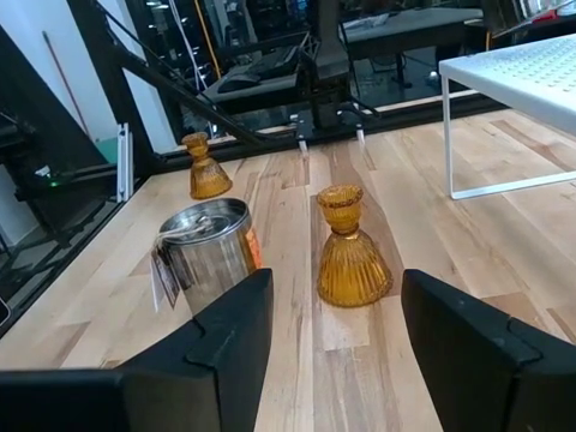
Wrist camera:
- Point (468,274) or point (275,226), farther from camera? Reply in plain English.
- Comparing how far point (468,274) and point (275,226) are from the camera, the farther is point (275,226).
- How much distance separates the camera from point (154,355), in centimetres? Reply in plain English.
- From the lens, point (154,355) is about 6.2cm away.
- How much distance separates the camera from point (461,349), in centimetres? Reply in plain English.
- Measured from the camera, point (461,349) is 7.2cm away.
- Can you tell how far point (343,395) is from the camera, in centimetres? Reply in plain English.
- Relative to the camera, point (343,395) sits at a depth of 25.7cm.
- how far is point (119,291) from point (306,179) in real life
In centimetres, please. Reply in plain English.
- Point (119,291) lies at a distance from point (306,179) of about 30.3cm.
- Could you estimate how far point (119,291) is from the camera, in centimetres? Reply in plain English.
- The camera is separated from point (119,291) by 43.9cm.
- Distance of point (306,179) from the lens, in centimetres? Reply in plain English.
- Relative to the camera, point (306,179) sits at a depth of 60.0cm.
- If you measured straight from point (461,349) to point (468,274) with a ruler, what would you get, in centimetres? Reply in plain English.
- The vector from point (461,349) to point (468,274) has a length of 29.1cm.
